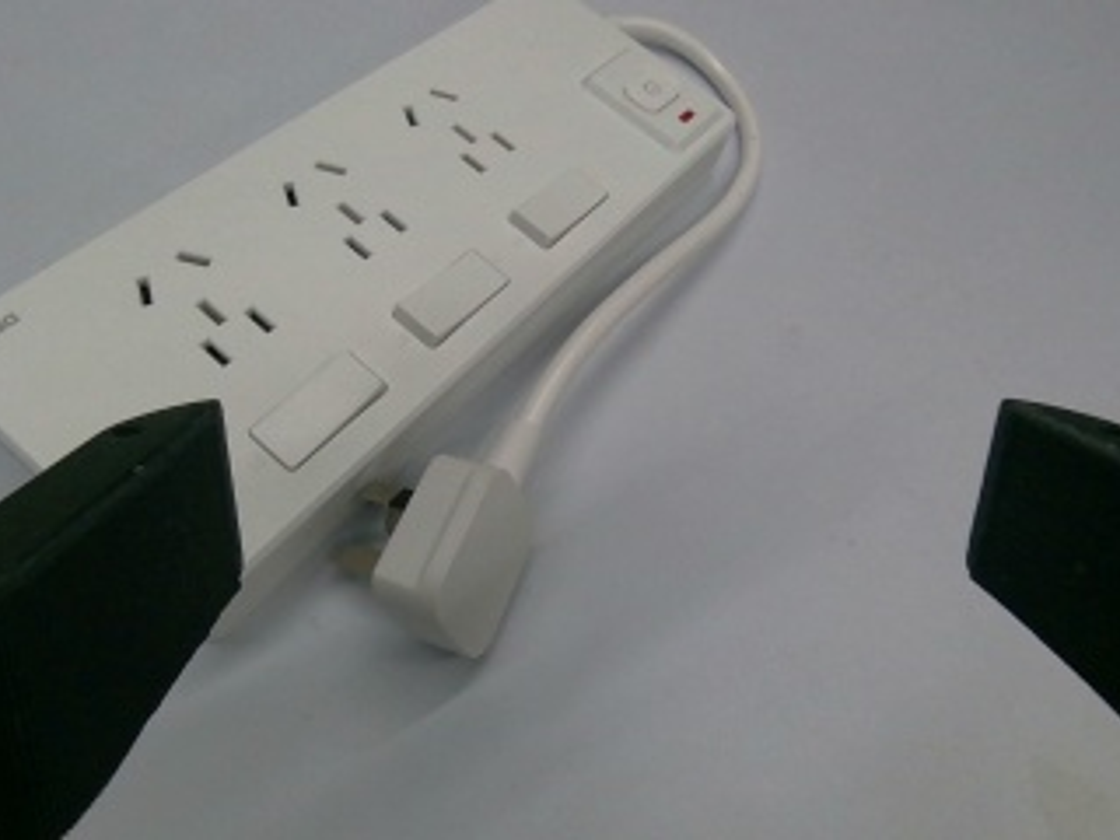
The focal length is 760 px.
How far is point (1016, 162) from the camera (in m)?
0.300
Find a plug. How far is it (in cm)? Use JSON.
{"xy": [446, 572], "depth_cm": 14.7}
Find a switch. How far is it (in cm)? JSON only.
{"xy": [572, 197], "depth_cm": 20.9}
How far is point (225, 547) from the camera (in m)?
0.085
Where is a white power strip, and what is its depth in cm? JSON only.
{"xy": [323, 288], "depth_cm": 18.2}
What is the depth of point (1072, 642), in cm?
8.0
